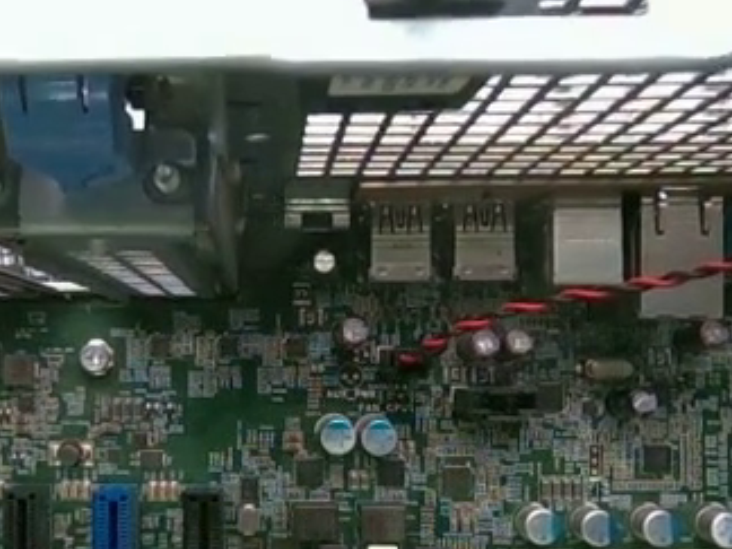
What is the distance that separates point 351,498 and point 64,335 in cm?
7.7

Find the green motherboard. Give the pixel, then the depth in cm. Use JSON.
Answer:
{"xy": [193, 412], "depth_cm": 20.2}

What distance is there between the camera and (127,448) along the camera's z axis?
199 mm

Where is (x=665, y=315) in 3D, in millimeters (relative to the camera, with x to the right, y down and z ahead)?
(59, 8, 186)

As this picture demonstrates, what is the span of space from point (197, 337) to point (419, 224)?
57mm

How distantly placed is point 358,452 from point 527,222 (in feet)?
0.209

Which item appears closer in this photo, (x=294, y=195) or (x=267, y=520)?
(x=294, y=195)

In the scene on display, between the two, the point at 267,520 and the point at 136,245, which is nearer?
the point at 136,245

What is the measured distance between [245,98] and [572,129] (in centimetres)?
5.4

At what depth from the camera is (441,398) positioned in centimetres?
20.9

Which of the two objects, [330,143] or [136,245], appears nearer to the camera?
[136,245]

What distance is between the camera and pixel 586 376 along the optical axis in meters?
0.213

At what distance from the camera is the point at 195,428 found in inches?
7.94

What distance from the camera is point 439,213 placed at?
20.0cm

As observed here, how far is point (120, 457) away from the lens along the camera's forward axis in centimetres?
19.9

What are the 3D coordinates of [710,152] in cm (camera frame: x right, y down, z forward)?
(5.7, -2.0, 16.2)

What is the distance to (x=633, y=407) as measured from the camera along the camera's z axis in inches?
8.03

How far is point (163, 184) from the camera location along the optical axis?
0.097 m
